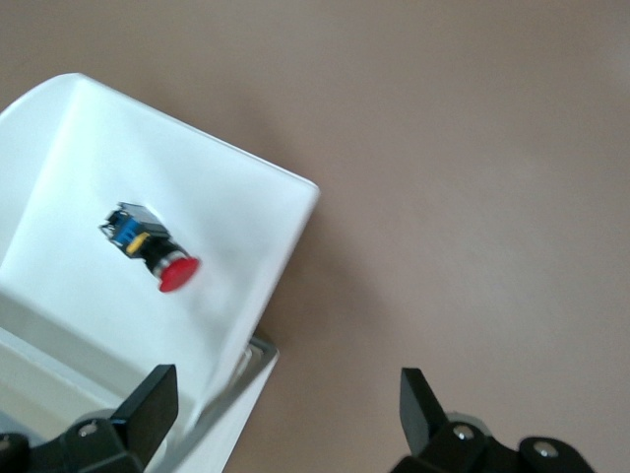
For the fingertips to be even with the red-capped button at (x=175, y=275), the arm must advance 14 cm.
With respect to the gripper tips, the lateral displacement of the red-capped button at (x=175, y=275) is 10 cm left.
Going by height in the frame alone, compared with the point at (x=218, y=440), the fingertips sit higher.
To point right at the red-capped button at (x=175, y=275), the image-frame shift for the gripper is up.
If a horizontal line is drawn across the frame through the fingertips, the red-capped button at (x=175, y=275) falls above it.
